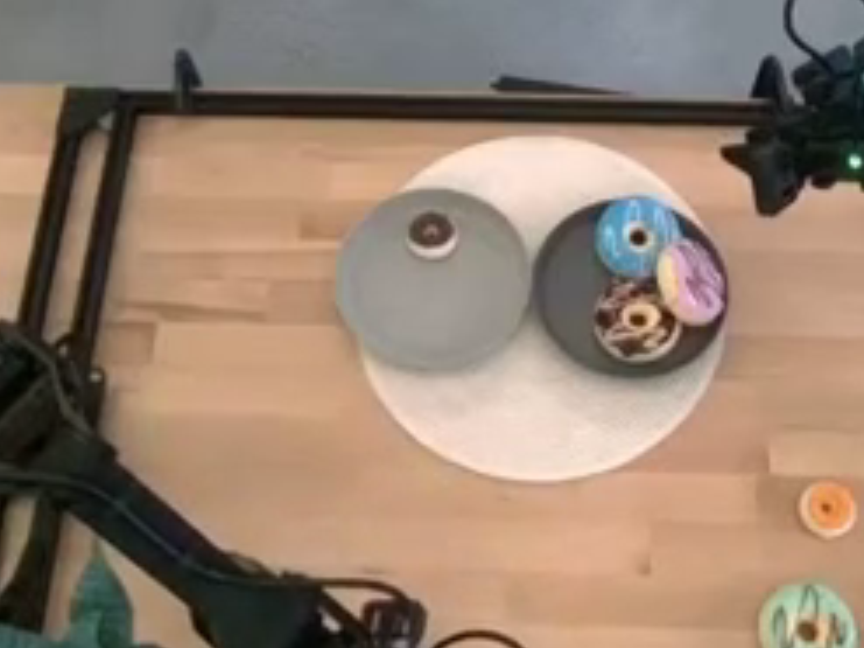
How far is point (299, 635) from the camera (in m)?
0.751
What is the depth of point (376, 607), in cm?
92.9
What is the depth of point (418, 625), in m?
0.911
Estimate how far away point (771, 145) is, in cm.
90.7
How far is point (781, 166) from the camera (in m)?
0.905
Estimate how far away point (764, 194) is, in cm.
91.4
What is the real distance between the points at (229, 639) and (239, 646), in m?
0.009
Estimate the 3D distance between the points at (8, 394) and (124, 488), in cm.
9.3
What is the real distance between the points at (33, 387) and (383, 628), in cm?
36.3
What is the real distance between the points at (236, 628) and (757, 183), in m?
0.526
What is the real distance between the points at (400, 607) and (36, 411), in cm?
33.9
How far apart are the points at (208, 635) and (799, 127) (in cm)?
65.3
